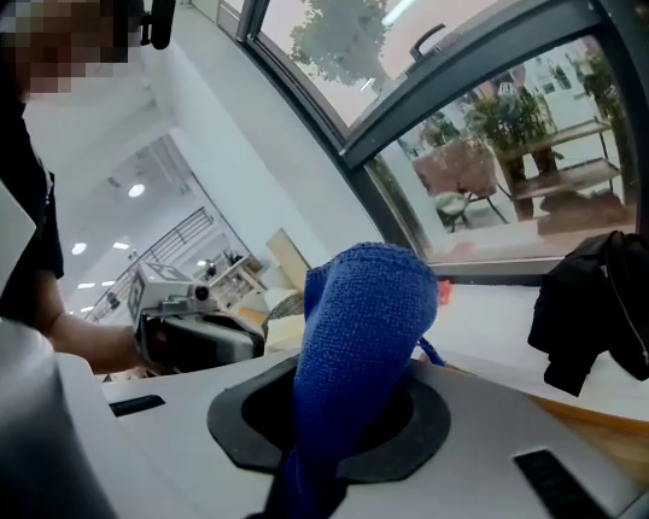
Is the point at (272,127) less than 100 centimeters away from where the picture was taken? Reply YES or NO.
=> YES
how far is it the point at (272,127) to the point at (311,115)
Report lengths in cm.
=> 17.0 centimeters
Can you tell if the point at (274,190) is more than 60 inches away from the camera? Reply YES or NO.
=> NO
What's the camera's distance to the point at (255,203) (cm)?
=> 97.8 centimeters
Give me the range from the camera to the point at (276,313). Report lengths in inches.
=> 39.1 inches
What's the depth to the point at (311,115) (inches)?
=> 24.4 inches
